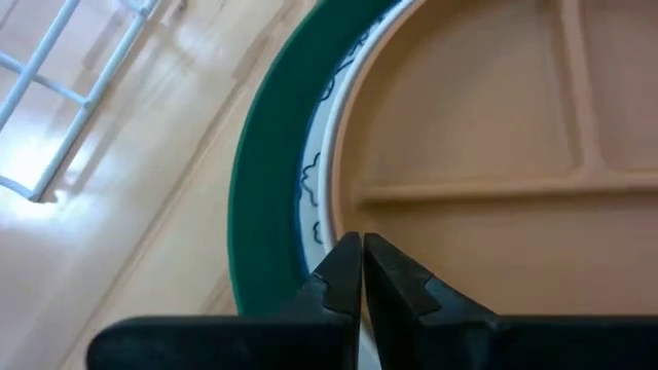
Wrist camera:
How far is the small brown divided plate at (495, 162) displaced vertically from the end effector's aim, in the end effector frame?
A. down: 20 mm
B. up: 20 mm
B.
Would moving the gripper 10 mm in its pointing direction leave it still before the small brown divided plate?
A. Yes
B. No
A.
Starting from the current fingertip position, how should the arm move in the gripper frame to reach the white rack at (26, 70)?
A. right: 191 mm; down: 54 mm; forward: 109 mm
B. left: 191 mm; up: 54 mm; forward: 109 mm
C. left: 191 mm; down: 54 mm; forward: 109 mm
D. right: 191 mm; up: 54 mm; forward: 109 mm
B.
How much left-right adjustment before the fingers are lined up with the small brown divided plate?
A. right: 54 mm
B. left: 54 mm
A.
